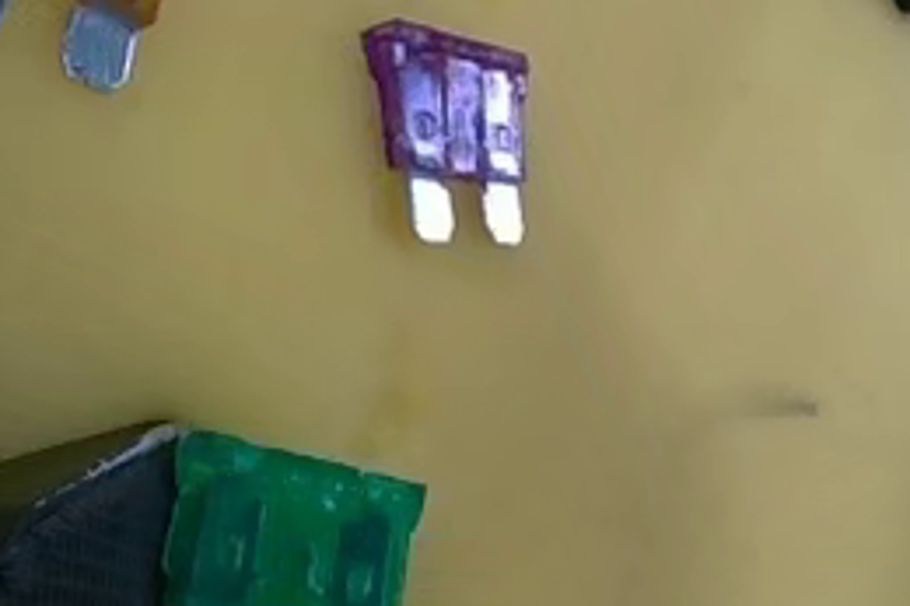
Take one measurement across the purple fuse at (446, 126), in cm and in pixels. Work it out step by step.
Real span ≈ 1.9 cm
Opposite edges: (446, 33), (446, 239)
Apparent span = 239 − 33 = 206 px
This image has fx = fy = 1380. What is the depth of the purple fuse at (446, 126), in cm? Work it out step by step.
Distance = focal length × real span ÷ apparent span = 1380 × 1.9 ÷ 206 = 12.7 cm
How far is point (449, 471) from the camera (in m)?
0.117
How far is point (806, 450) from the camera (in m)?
0.164
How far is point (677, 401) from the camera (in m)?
0.146
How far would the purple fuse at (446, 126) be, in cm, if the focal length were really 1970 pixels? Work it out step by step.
Distance = focal length × real span ÷ apparent span = 1970 × 1.9 ÷ 206 = 18.2 cm
